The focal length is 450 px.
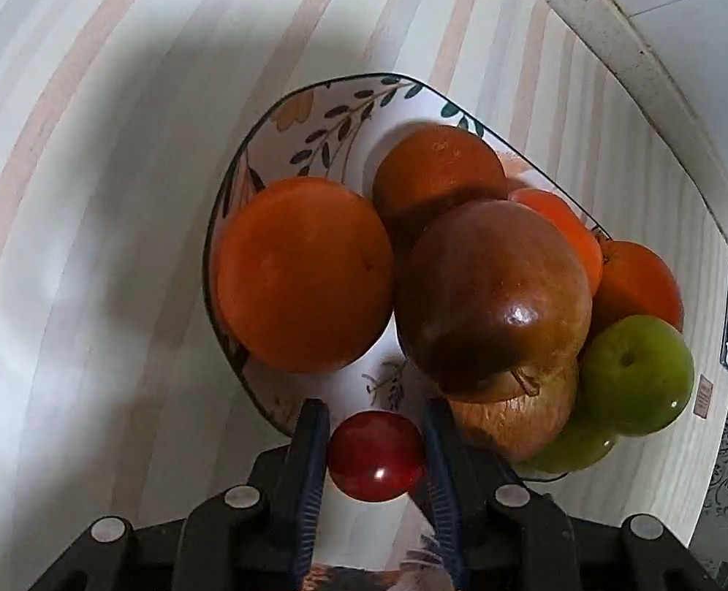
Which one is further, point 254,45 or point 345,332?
point 254,45

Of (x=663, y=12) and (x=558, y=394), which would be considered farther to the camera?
(x=663, y=12)

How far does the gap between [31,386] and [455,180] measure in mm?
176

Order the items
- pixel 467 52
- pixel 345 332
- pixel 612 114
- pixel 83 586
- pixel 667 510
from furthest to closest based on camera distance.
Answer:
pixel 667 510, pixel 612 114, pixel 467 52, pixel 345 332, pixel 83 586

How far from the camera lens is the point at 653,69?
29.1 centimetres

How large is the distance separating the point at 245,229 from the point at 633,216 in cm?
33.4

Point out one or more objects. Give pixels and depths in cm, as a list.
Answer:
- floral plate [296,142]: 16.5 cm
- small red cherry tomato [374,454]: 9.7 cm
- striped tablecloth [4,164]: 12.4 cm

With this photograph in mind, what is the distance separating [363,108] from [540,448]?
16.6cm

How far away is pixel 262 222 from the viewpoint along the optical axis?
0.405ft

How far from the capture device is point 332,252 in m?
0.12

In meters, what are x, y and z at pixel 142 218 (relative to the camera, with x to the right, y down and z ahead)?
(-0.084, -0.029, 0.155)

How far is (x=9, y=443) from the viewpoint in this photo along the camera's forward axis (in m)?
0.13

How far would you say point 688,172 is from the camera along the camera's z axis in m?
0.40

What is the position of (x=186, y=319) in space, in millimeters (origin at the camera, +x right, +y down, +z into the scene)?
(-69, 9, 164)

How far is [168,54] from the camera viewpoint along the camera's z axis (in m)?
0.15

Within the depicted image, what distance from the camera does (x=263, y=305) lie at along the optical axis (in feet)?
0.41

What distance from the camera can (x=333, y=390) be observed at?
0.18 metres

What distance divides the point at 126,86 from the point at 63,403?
0.414ft
